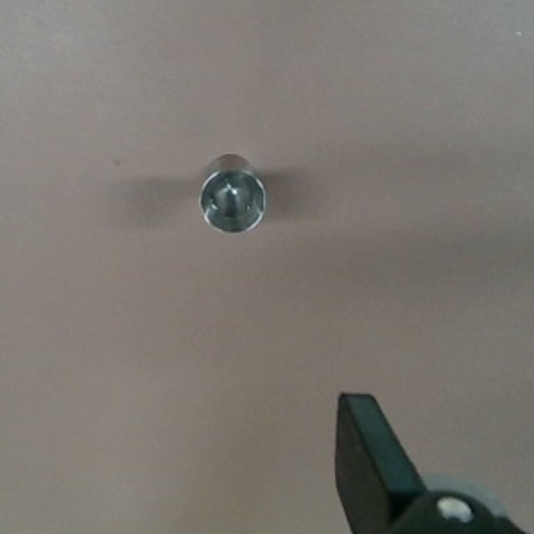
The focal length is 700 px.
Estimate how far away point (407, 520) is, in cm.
10.3
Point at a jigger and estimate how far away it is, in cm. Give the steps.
Location: (230, 198)
Opposite edges: (218, 229), (250, 167)
Span in the image = sqrt((250 - 218)^2 + (229 - 167)^2) = 70 px
Physical span ≈ 5.2 cm
Distance from the camera = focal length * physical span / span in the image = 700 * 5.2 / 70 = 52.0 cm
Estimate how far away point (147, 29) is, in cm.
60.1
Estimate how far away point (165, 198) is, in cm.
62.0
